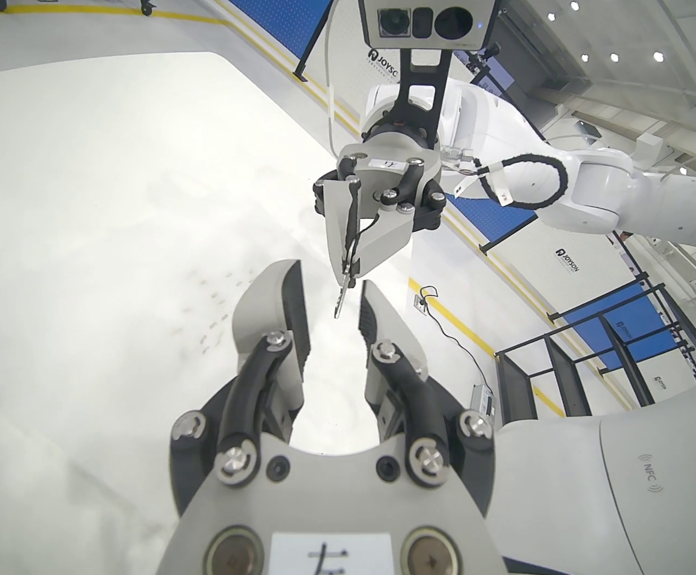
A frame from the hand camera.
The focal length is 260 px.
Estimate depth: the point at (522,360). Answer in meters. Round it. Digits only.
2.46
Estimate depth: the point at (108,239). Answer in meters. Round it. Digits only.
0.22
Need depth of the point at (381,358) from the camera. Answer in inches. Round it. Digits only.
4
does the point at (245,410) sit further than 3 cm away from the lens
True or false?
True
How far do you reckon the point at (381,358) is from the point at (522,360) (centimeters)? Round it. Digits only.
295
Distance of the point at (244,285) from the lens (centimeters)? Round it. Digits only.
28
